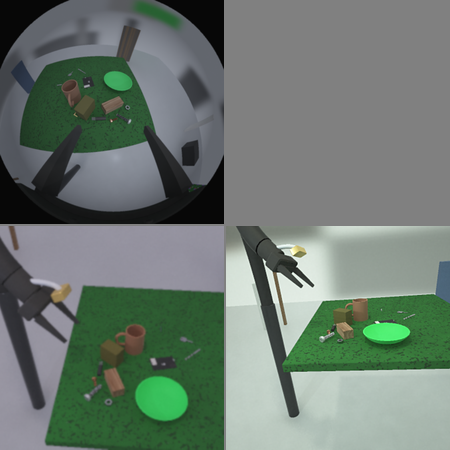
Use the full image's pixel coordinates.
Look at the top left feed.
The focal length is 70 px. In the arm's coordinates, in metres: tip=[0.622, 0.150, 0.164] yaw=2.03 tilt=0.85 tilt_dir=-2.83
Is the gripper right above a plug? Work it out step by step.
Plug: pixel (99, 118)
Where the gripper would land if lowered vertically: (104, 137)
Offset right in the picture ~ -0.027 m
Offset up in the picture ~ 0.072 m
Picture right, in the arm's axes = (cos(yaw), sin(yaw)) = (cos(2.03), sin(2.03)) = (-0.443, 0.896)
Picture up, in the arm's axes = (-sin(yaw), cos(yaw)) = (-0.896, -0.443)
Move = offset right * picture right + offset up * picture up = -0.027 * (-0.443, 0.896) + 0.072 * (-0.896, -0.443) = (-0.053, -0.056) m
New position = tip + move = (0.622, 0.150) + (-0.053, -0.056) = (0.569, 0.094) m
Distance to move = sqrt((-0.053)**2 + (-0.056)**2) = 0.077 m
Lined up (within 0.02 m)? 0.077 >= 0.02, so no
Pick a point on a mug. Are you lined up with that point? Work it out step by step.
Mug: pixel (73, 93)
Where the gripper would land if lowered vertically: (104, 137)
Offset right in the picture ~ -0.133 m
Offset up in the picture ~ 0.141 m
Picture right, in the arm's axes = (cos(yaw), sin(yaw)) = (cos(2.03), sin(2.03)) = (-0.443, 0.896)
Picture up, in the arm's axes = (-sin(yaw), cos(yaw)) = (-0.896, -0.443)
Move = offset right * picture right + offset up * picture up = -0.133 * (-0.443, 0.896) + 0.141 * (-0.896, -0.443) = (-0.067, -0.182) m
New position = tip + move = (0.622, 0.150) + (-0.067, -0.182) = (0.555, -0.032) m
Distance to move = sqrt((-0.067)**2 + (-0.182)**2) = 0.194 m
Lined up (within 0.02 m)? 0.194 >= 0.02, so no
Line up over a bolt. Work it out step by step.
Bolt: pixel (112, 120)
Where the gripper would land if lowered vertically: (104, 137)
Offset right in the picture ~ 0.029 m
Offset up in the picture ~ 0.070 m
Picture right, in the arm's axes = (cos(yaw), sin(yaw)) = (cos(2.03), sin(2.03)) = (-0.443, 0.896)
Picture up, in the arm's axes = (-sin(yaw), cos(yaw)) = (-0.896, -0.443)
Move = offset right * picture right + offset up * picture up = 0.029 * (-0.443, 0.896) + 0.070 * (-0.896, -0.443) = (-0.076, -0.005) m
New position = tip + move = (0.622, 0.150) + (-0.076, -0.005) = (0.546, 0.145) m
Distance to move = sqrt((-0.076)**2 + (-0.005)**2) = 0.076 m
Lined up to begin with (within 0.02 m)? 0.076 >= 0.02, so no
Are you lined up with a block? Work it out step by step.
Block: pixel (85, 107)
Where the gripper would land if lowered vertically: (104, 137)
Offset right in the picture ~ -0.075 m
Offset up in the picture ~ 0.090 m
Picture right, in the arm's axes = (cos(yaw), sin(yaw)) = (cos(2.03), sin(2.03)) = (-0.443, 0.896)
Picture up, in the arm's axes = (-sin(yaw), cos(yaw)) = (-0.896, -0.443)
Move = offset right * picture right + offset up * picture up = -0.075 * (-0.443, 0.896) + 0.090 * (-0.896, -0.443) = (-0.047, -0.107) m
New position = tip + move = (0.622, 0.150) + (-0.047, -0.107) = (0.575, 0.043) m
Distance to move = sqrt((-0.047)**2 + (-0.107)**2) = 0.117 m
Lined up (within 0.02 m)? 0.117 >= 0.02, so no
